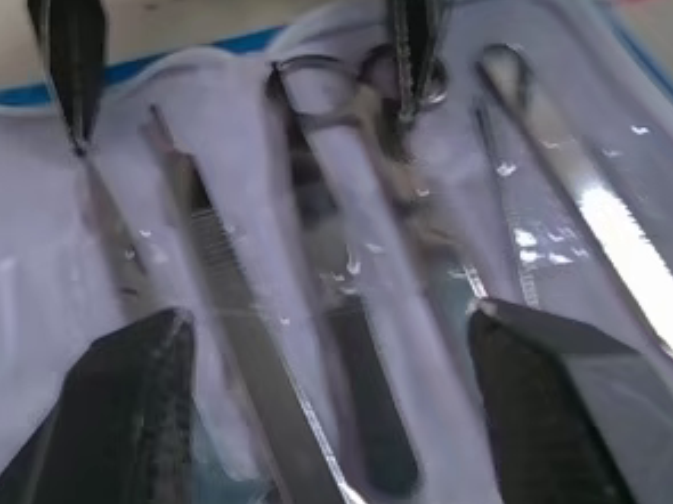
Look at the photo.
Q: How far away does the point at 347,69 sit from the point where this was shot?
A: 219 millimeters
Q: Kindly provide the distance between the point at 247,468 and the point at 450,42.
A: 121 millimeters
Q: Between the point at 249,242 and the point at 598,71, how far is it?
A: 95 millimeters
